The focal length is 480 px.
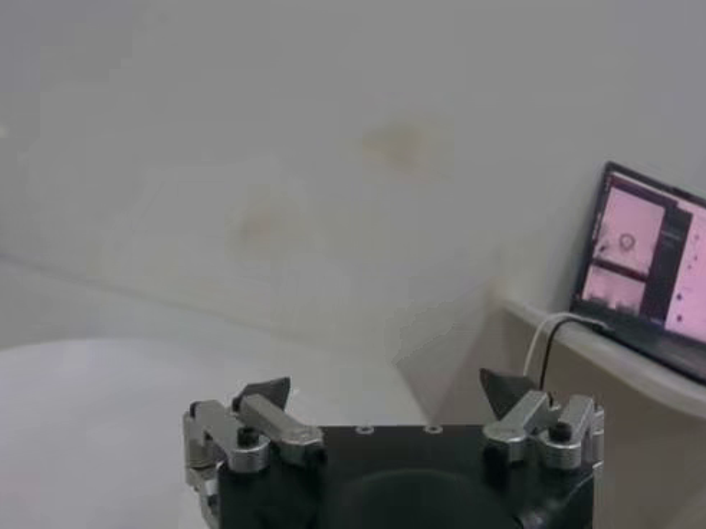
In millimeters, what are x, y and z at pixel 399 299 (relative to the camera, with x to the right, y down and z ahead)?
(73, 55, 742)

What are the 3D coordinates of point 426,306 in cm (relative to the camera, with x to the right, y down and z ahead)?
(11.7, 6.8, 75.2)

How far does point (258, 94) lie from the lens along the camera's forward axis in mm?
664

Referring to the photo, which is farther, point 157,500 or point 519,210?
point 519,210

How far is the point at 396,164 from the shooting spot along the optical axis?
0.708 meters

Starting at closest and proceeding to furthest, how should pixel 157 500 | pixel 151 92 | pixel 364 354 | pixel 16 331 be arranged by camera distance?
1. pixel 157 500
2. pixel 16 331
3. pixel 151 92
4. pixel 364 354

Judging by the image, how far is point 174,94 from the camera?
64.9cm

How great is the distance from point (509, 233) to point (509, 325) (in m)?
0.153

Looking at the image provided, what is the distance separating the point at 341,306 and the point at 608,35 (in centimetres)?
59.6

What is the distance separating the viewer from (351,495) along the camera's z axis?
5.06 inches

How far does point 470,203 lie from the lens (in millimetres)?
737

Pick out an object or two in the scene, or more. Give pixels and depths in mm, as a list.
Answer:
- laptop (679, 265): 786 mm

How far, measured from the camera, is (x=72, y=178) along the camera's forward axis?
64.2 cm

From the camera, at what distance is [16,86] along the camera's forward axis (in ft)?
2.037

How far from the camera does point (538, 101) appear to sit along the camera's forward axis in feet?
2.394

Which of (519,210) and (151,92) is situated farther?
(519,210)

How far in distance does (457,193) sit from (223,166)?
0.350m
